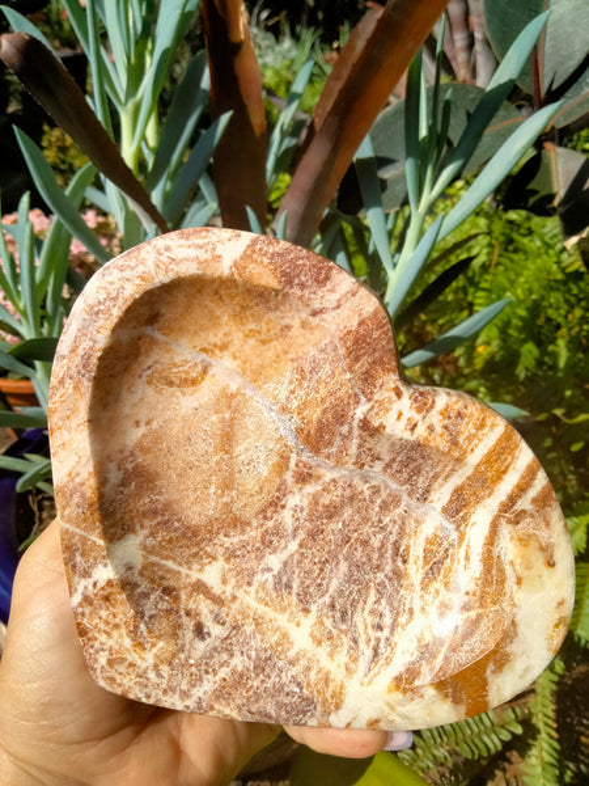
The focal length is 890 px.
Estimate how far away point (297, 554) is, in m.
0.38
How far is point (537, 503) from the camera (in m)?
0.36
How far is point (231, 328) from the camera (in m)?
0.36
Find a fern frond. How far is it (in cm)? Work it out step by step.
Pixel: (464, 739)
Edge pixels: (403, 761), (526, 713)
Size in the image = √((526 - 403)² + (761 - 713)²) = 132 px
True size ≈ 7.5 cm
Distance = focal length · true size / size in the image = 890 · 7.5 / 132 = 50.6 cm
